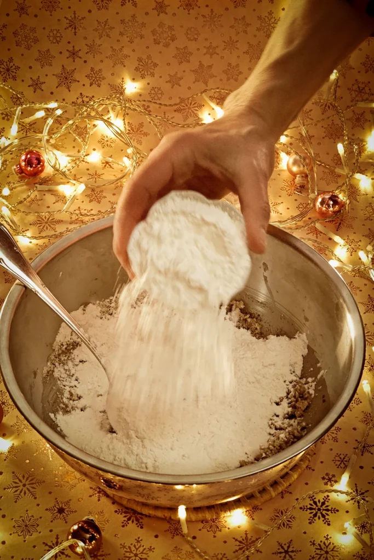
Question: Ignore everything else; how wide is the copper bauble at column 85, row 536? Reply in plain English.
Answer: I'd estimate 2.7 cm.

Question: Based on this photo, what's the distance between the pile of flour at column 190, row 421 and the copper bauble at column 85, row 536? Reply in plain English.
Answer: That's roughly 12.0 cm.

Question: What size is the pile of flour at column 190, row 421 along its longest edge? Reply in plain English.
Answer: 20.8 cm, roughly.

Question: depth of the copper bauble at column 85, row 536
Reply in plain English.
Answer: Roughly 59.1 cm from the viewpoint.

